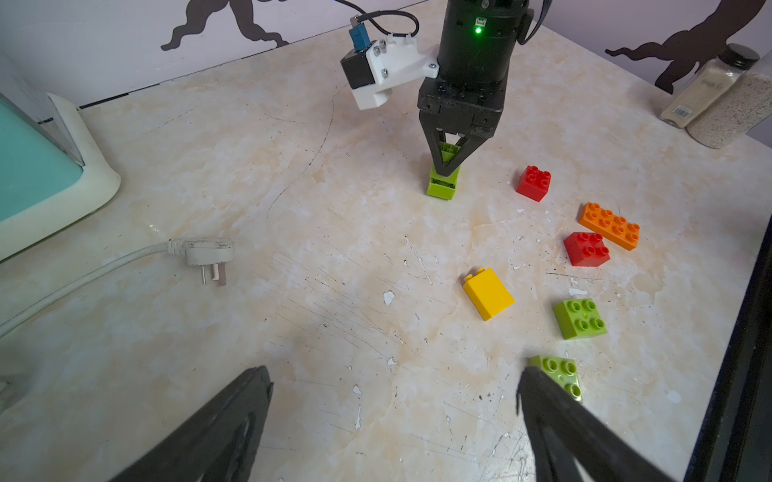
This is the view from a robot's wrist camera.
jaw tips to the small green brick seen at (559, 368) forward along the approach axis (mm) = 94
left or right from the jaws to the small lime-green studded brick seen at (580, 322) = right
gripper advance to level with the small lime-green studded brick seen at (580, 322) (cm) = 12.5
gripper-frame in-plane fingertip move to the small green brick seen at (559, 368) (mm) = right: 147, down: 116
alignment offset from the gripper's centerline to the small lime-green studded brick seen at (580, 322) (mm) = right: 178, down: 96
